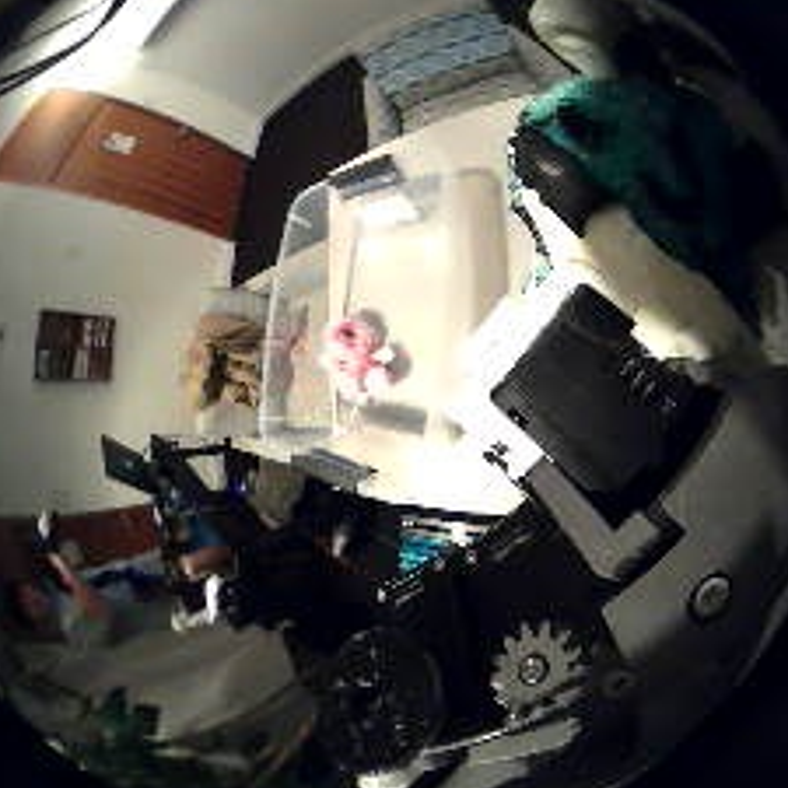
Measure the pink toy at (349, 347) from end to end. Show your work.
Physical span: about 13.7 cm
Endpoints: (332, 322), (377, 389)
Span in the image = sqrt((377 - 332)^2 + (389 - 322)^2) = 81 px
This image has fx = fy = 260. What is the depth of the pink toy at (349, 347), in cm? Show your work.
Distance from the camera = focal length * physical span / span in the image = 260 * 13.7 / 81 = 44.0 cm
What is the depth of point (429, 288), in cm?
44.4
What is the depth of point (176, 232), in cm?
208.1
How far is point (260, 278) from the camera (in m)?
1.104
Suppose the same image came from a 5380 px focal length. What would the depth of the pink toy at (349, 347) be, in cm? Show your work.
Distance from the camera = focal length * physical span / span in the image = 5380 * 13.7 / 81 = 910.0 cm
